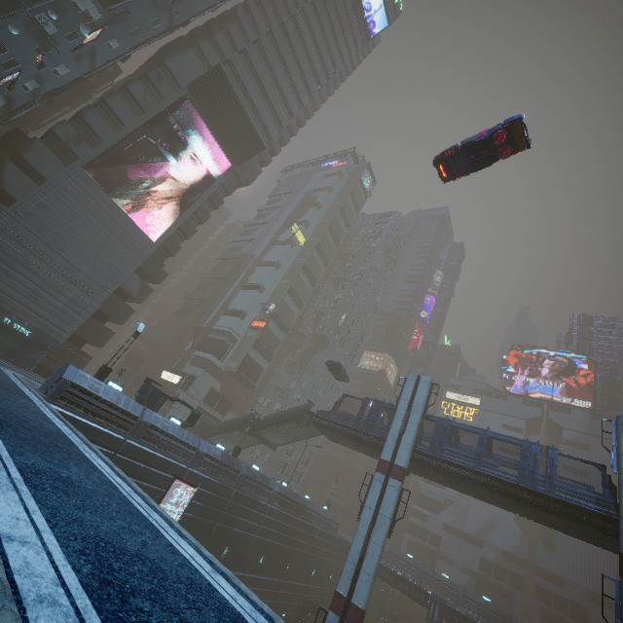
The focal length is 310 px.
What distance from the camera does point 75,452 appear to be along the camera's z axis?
9.38m

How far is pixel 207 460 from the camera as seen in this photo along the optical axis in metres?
26.1

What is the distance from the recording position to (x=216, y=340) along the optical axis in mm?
51281

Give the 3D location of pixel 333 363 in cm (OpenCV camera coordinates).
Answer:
(253, 601, 3594)

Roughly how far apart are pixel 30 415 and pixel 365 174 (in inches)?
3047

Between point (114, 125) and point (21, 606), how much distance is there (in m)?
39.4

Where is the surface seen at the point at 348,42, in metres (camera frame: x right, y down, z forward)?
(6.14, -44.09, 51.03)

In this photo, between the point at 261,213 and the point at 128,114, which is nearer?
the point at 128,114

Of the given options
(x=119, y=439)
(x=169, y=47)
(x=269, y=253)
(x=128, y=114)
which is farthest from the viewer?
(x=269, y=253)

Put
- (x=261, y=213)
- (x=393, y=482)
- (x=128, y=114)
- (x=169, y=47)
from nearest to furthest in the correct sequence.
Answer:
(x=393, y=482)
(x=128, y=114)
(x=169, y=47)
(x=261, y=213)

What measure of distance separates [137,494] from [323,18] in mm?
60784

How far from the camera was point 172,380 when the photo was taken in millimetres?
47469

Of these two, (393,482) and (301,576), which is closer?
(393,482)

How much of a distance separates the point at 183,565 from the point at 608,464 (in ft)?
315

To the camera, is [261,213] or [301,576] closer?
[301,576]

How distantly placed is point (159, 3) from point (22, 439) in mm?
43108

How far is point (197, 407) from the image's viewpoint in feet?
153

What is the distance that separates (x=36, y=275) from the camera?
81.3ft

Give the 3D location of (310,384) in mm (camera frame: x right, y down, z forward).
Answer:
(-291, 14471, 62156)

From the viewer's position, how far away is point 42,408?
13.4 m

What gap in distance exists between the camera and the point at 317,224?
66688 millimetres

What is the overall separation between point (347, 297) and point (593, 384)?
221ft

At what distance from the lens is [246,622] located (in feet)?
16.4
